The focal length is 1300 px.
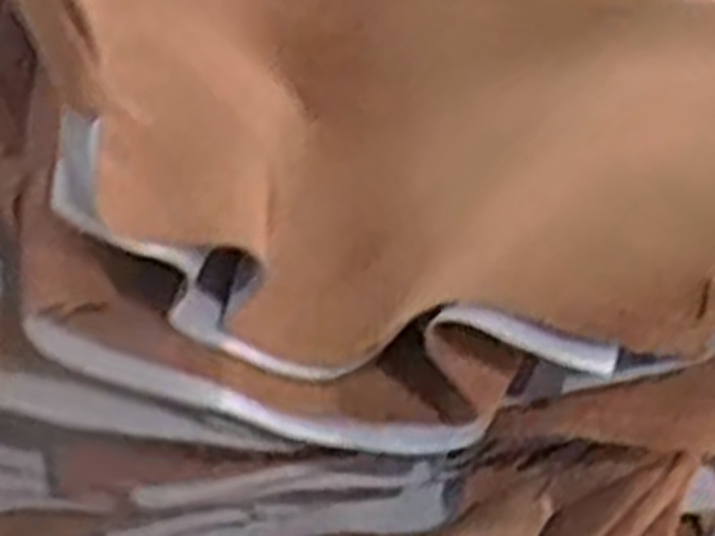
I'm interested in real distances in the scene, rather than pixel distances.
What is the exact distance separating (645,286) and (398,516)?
152 millimetres

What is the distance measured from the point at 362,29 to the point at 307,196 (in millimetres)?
111

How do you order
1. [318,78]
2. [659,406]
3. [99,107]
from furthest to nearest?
[318,78], [659,406], [99,107]

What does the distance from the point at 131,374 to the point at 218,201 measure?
0.076 m

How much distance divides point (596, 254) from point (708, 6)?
0.195 m

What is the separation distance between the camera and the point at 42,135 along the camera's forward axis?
0.523 metres

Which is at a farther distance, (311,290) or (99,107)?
(311,290)

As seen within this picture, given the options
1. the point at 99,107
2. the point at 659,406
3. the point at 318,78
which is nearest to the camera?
the point at 99,107

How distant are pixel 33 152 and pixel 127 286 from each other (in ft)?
0.221

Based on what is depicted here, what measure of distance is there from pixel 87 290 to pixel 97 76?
0.085 meters

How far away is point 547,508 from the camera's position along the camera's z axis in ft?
1.832

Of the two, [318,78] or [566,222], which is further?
[318,78]

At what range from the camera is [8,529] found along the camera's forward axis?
0.554 metres

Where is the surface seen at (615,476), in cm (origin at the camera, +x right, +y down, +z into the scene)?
(11.1, 8.9, 55.9)

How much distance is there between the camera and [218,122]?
55.5 centimetres

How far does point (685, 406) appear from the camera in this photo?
544 mm

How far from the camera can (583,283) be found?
0.503 m

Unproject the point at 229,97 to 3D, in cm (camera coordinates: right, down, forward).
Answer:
(-5.7, -7.6, 57.8)

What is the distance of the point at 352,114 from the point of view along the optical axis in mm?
622

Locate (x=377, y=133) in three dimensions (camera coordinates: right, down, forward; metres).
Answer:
(0.009, -0.064, 0.612)

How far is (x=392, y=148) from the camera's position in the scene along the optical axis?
0.607 m

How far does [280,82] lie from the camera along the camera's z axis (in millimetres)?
618
